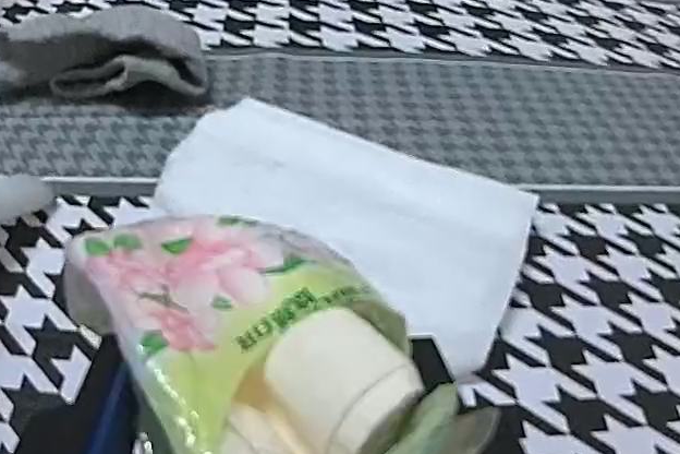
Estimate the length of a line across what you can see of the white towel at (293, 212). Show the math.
Real size ≈ 11.7 cm
Endpoints: (164, 166), (511, 291)
Size in the image = √((511 − 164)² + (291 − 166)²) = 369 px
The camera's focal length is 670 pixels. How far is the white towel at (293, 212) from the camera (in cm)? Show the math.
Distance = focal length × real size / size in the image = 670 × 11.7 / 369 = 21.2 cm
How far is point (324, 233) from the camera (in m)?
0.202
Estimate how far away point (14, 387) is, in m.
0.169
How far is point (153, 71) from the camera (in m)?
0.273
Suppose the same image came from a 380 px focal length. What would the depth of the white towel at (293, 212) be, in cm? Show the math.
Distance = focal length × real size / size in the image = 380 × 11.7 / 369 = 12.0 cm
